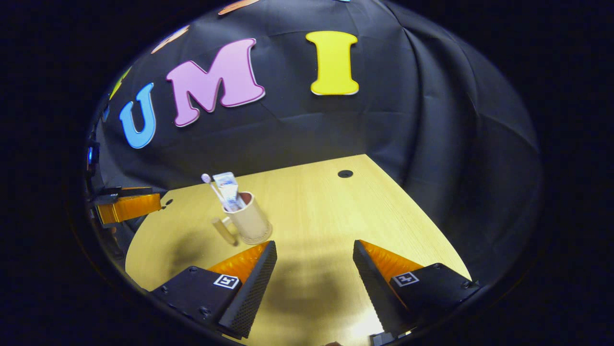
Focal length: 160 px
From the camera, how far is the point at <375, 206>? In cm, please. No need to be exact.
Estimated at 36 cm.

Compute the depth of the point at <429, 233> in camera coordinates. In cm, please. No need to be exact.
About 24 cm from the camera.

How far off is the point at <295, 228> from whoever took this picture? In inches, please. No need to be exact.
Close to 14 in.

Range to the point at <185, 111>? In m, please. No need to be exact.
Approximately 0.37 m.

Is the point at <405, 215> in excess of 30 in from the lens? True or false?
false

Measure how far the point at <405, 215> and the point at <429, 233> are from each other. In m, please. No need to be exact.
Best guess: 0.09 m.

